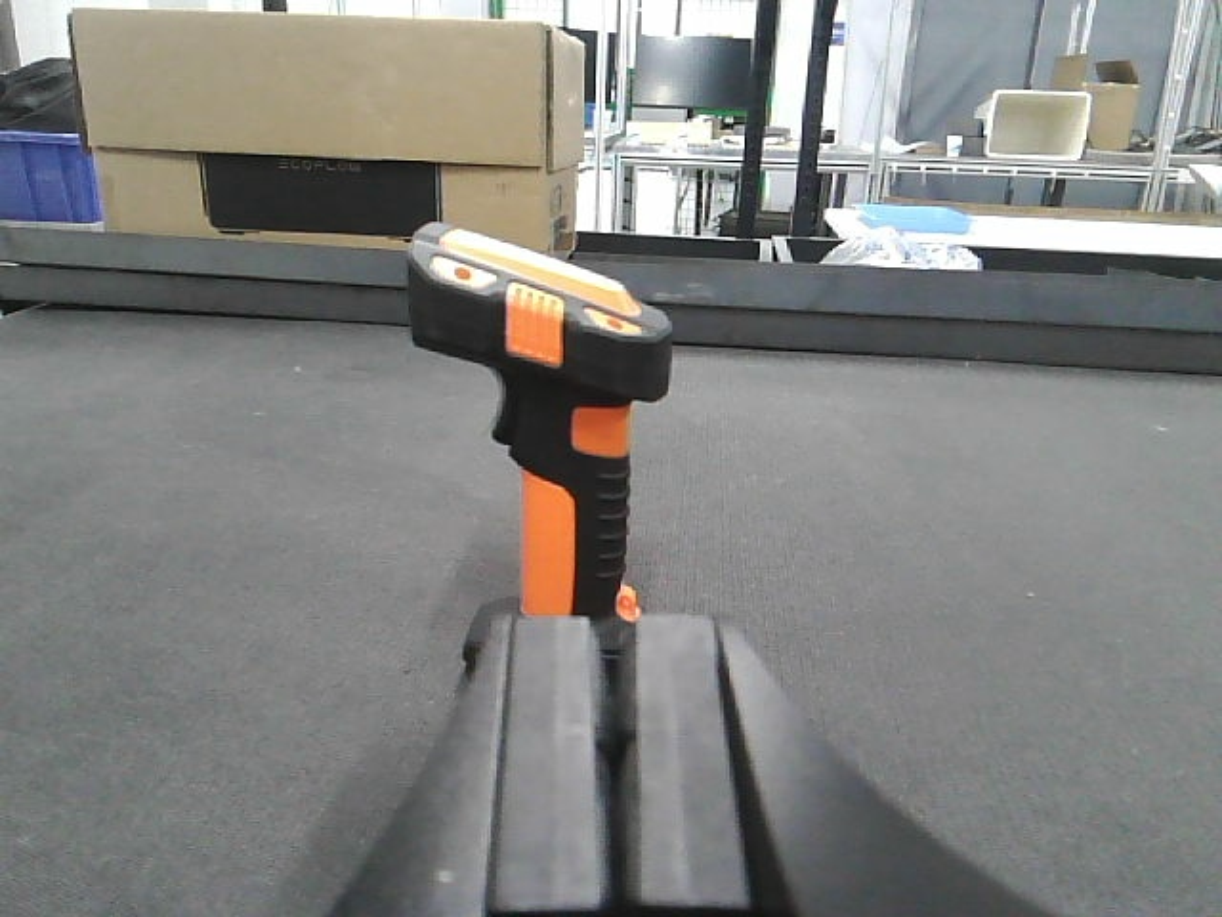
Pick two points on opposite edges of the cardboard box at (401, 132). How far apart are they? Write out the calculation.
Real size ≈ 50.3 cm
Endpoints: (87, 122), (581, 138)
Size in pixels = √((581 - 87)² + (138 - 122)²) = 494 px
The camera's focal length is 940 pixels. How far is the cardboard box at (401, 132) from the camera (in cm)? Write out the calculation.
Distance = focal length · real size / size in pixels = 940 · 50.3 / 494 = 95.7 cm
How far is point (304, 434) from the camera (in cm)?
67.7
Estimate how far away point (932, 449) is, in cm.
68.0
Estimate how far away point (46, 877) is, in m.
0.297
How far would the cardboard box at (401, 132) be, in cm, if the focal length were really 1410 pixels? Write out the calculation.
Distance = focal length · real size / size in pixels = 1410 · 50.3 / 494 = 143.6 cm
